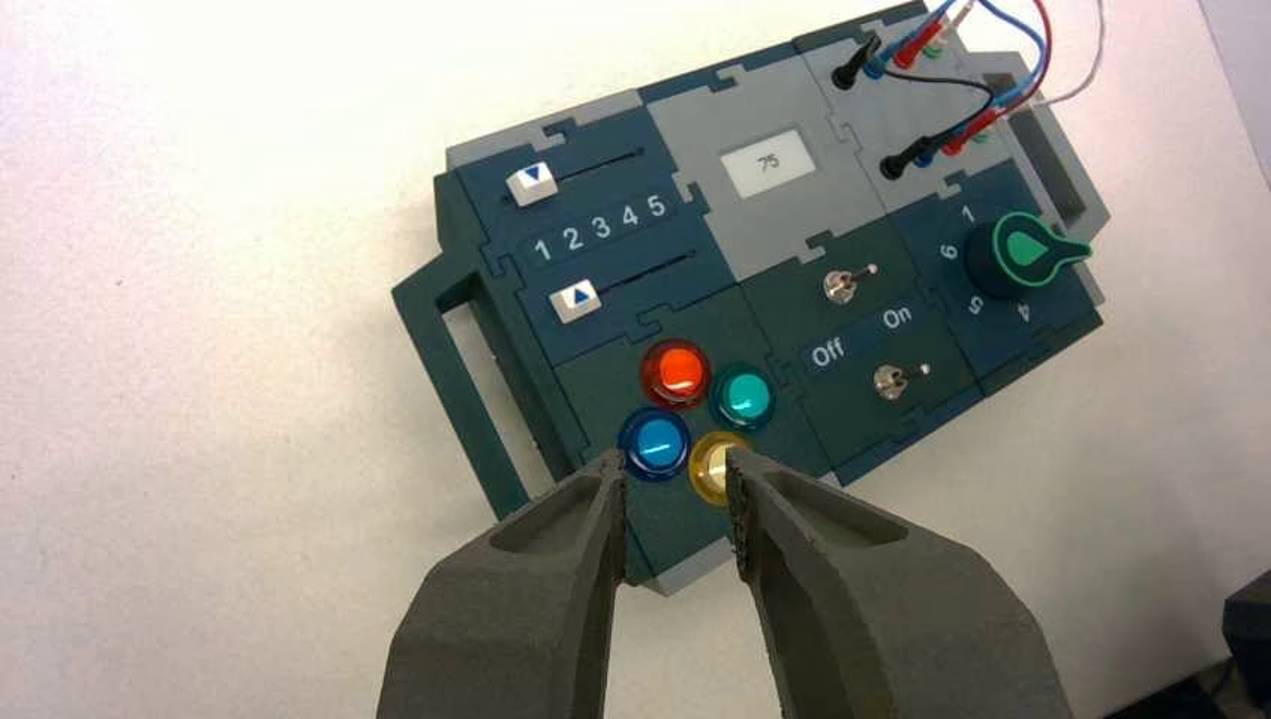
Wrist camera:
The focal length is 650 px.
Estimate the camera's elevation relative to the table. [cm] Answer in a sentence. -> The camera is 36.6 centimeters above the table.
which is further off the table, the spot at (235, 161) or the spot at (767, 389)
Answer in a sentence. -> Of the spot at (235, 161) and the spot at (767, 389), the spot at (767, 389) is higher.
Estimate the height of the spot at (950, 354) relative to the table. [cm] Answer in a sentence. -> The spot at (950, 354) is 8.5 centimeters above the table.
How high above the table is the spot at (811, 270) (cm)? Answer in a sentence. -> Relative to the table, the height of the spot at (811, 270) is 8.5 centimeters.
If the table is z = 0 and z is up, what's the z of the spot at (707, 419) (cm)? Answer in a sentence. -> Measured up from the table, the spot at (707, 419) is at 8.6 centimeters.
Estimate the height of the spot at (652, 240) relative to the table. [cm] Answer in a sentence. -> The spot at (652, 240) is 8.5 centimeters above the table.
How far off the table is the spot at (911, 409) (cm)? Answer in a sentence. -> The spot at (911, 409) is 8.5 centimeters above the table.
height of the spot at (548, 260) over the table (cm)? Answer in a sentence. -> Measured up from the table, the spot at (548, 260) is at 8.7 centimeters.
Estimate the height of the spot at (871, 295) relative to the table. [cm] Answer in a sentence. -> The spot at (871, 295) is 8.5 centimeters above the table.
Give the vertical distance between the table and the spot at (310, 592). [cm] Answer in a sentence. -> The spot at (310, 592) is 0.0 centimeters above the table.
